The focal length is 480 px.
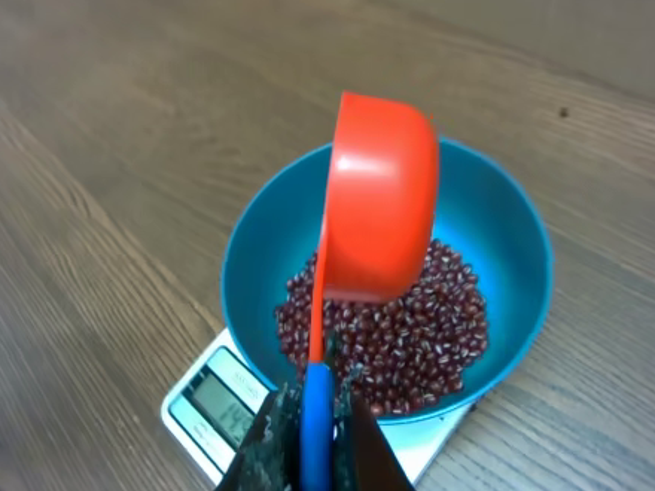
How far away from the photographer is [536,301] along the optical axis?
23.0cm

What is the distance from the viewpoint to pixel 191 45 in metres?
0.57

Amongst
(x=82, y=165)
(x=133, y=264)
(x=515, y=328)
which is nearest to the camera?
(x=515, y=328)

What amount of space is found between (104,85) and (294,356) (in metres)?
0.45

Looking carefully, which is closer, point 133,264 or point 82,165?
point 133,264

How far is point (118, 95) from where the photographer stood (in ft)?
1.79

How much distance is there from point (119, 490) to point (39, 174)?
1.105ft

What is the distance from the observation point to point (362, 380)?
0.26 m

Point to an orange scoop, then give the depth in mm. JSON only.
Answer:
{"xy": [380, 200], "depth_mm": 124}

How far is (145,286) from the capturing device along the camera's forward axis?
1.301 feet

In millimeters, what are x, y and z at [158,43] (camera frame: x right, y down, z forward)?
(-207, -248, 590)

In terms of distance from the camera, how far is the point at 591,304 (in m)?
0.32

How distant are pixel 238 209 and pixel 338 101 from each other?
14.9 cm

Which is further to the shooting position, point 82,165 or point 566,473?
point 82,165

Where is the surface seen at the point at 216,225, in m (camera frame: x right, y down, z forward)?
(-0.095, -0.017, 0.417)

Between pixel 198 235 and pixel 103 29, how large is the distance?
40.1 cm

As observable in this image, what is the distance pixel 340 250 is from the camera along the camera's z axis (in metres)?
0.13

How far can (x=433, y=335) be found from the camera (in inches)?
10.63
